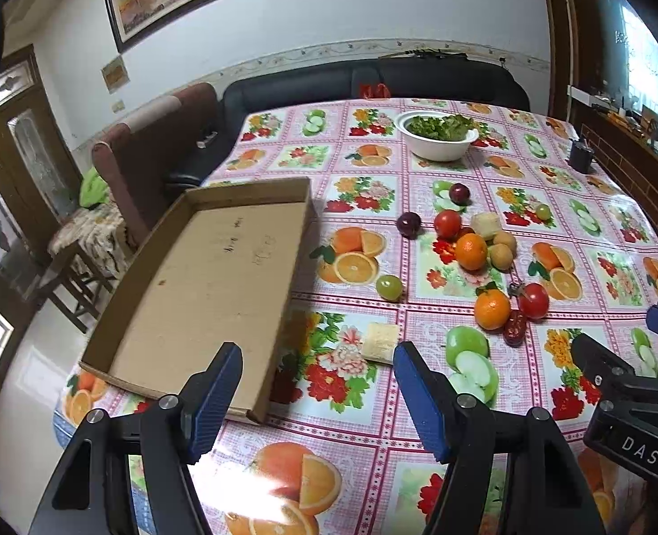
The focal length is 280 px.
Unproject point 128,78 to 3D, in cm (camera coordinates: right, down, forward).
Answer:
(-162.1, -158.3, 139.4)

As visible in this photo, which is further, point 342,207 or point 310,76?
point 310,76

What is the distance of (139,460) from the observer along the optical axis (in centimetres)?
14.5

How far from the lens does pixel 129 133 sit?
0.931 m

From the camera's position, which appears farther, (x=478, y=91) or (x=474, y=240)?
(x=478, y=91)

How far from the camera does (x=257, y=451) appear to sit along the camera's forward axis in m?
0.161

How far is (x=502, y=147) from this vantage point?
435 mm

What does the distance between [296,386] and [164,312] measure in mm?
170

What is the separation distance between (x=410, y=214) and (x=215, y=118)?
1.741m

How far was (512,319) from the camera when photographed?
19.2 cm

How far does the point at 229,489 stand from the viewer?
5.42 inches

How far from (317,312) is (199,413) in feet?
0.604

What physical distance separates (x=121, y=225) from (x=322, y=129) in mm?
1368

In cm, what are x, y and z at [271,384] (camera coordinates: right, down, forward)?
(-4.2, 8.5, 18.5)

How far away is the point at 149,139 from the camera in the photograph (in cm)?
107.3

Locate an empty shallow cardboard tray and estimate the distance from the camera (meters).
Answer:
(215, 285), 0.279 meters

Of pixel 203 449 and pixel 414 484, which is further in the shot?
pixel 414 484

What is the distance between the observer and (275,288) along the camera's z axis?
26.8 cm
